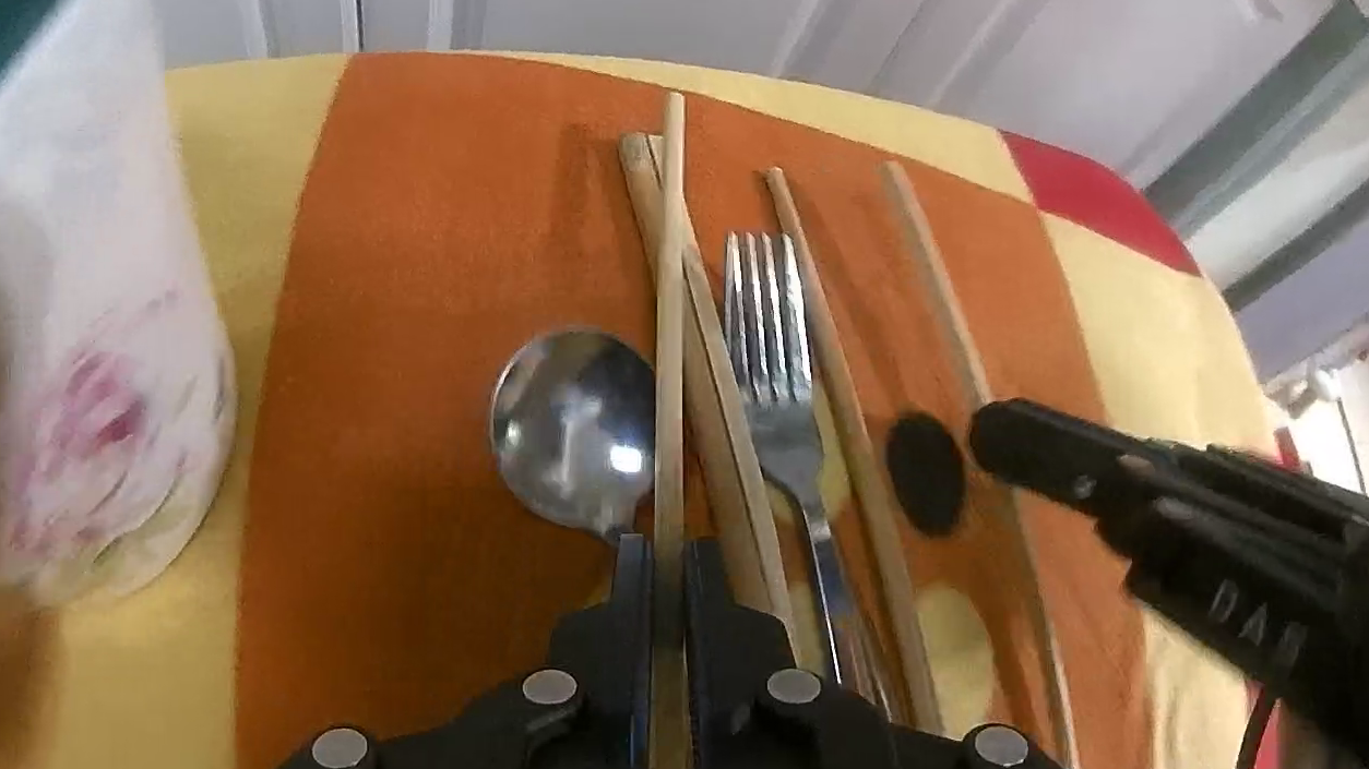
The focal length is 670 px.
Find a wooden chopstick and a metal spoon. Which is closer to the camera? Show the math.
Wooden chopstick: at (917, 229), depth ≈ 20.3 cm
Metal spoon: at (571, 411), depth ≈ 13.3 cm
Comparison: 13.3 < 20.3
Closer to the camera: metal spoon
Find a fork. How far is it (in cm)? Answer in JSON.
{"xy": [765, 293], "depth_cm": 17.1}
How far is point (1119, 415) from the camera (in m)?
0.206
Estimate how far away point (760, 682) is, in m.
0.081
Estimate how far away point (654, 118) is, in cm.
19.8
